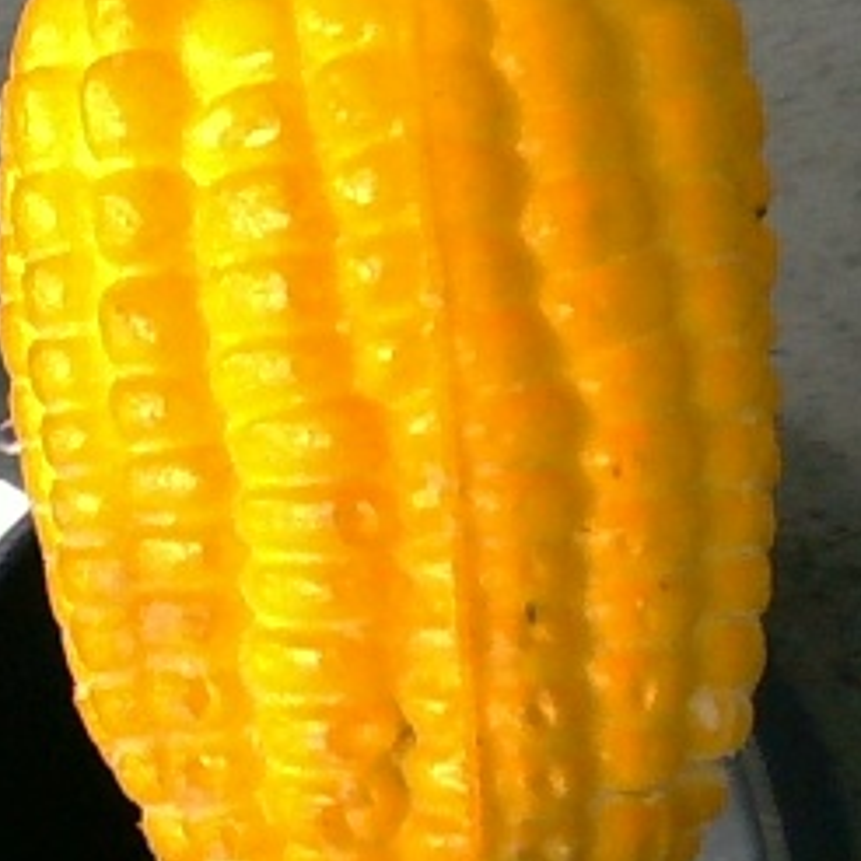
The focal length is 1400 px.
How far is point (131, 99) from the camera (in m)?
0.08
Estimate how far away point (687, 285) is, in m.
0.08
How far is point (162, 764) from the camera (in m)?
0.08
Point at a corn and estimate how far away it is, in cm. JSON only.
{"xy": [386, 250], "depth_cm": 7.3}
